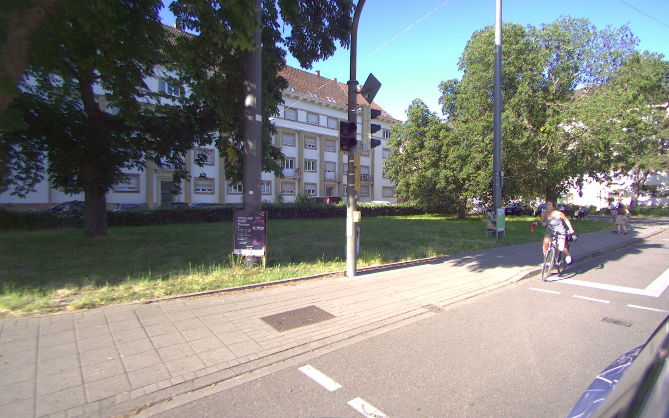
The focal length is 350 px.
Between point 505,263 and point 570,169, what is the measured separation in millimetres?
17872

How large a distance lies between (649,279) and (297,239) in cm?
926

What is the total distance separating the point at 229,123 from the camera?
373 inches

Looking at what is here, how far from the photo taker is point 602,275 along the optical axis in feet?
24.1

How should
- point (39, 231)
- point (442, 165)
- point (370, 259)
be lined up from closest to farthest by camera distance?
point (370, 259) < point (39, 231) < point (442, 165)

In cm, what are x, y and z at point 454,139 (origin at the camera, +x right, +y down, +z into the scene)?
(958, -486, 2658)

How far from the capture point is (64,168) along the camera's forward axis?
12.6m

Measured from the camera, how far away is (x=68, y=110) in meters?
11.6

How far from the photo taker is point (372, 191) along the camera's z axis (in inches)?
2198

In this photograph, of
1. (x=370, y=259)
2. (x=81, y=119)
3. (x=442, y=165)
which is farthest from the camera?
(x=442, y=165)

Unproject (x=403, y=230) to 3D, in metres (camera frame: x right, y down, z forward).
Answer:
(3.25, 1.08, 15.25)

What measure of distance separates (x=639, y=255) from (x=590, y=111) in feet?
39.6

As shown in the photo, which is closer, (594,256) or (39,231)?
(594,256)

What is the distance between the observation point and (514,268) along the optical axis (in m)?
7.66

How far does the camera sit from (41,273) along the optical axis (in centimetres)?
611

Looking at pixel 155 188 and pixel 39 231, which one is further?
pixel 155 188

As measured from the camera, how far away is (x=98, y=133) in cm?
1166

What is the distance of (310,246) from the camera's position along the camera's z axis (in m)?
9.89

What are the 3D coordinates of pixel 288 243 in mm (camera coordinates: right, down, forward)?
(-1326, 1177, 11023)

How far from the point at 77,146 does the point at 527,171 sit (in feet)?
97.3

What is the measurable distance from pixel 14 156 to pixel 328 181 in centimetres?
3878

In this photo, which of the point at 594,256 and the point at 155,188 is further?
the point at 155,188

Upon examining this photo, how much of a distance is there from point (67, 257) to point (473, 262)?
9.53 m
